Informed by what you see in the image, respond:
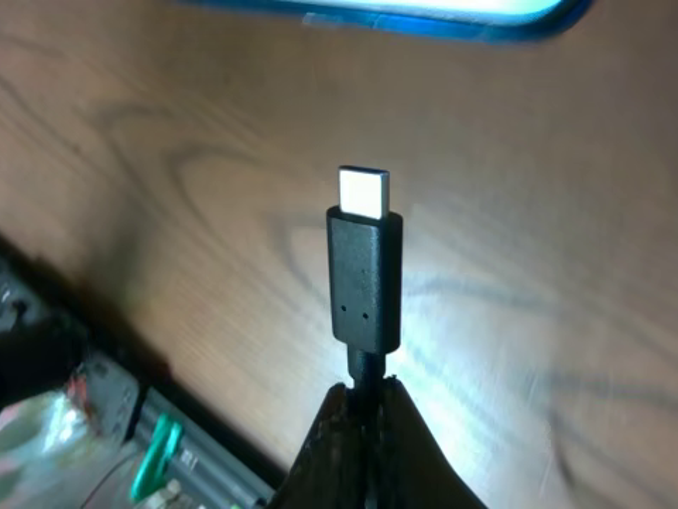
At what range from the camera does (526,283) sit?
0.26 metres

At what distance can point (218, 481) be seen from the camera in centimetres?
34.7

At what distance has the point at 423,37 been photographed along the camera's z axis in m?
0.27

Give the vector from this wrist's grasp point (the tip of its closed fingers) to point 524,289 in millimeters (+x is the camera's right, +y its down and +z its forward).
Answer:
(102, -15, 161)

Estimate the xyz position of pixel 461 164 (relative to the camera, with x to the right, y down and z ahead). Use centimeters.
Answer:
(7.2, -5.2, 26.5)

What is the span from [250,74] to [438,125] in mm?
144

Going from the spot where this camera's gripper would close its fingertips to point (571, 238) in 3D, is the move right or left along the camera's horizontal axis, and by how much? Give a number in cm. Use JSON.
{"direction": "right", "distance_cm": 12.3}

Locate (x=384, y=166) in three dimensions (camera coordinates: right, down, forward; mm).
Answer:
(29, -55, 287)

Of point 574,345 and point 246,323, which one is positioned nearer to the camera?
point 574,345

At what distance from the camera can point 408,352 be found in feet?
0.95

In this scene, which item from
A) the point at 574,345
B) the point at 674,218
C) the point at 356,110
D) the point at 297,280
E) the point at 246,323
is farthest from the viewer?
the point at 246,323

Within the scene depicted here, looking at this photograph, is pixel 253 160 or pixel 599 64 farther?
pixel 253 160

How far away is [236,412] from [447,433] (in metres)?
0.17

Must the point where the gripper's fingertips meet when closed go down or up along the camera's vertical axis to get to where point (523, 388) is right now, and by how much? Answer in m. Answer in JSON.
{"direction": "down", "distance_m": 0.042}

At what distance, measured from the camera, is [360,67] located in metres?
0.29

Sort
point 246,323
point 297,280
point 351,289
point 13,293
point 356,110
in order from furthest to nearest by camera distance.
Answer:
point 13,293 > point 246,323 > point 297,280 > point 356,110 > point 351,289

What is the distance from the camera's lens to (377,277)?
0.08 metres

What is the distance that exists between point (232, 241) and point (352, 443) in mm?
293

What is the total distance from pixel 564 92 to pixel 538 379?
6.22 inches

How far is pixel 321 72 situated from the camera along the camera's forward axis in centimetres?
30.1

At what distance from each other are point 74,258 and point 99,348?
9.8 cm

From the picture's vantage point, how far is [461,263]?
0.27 meters

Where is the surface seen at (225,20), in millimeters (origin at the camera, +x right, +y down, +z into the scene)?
(-82, -170, 332)

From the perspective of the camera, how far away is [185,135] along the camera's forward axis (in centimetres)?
35.8

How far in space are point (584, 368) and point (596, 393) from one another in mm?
15

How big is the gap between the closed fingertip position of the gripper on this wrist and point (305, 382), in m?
0.24

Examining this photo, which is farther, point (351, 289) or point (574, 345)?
point (574, 345)
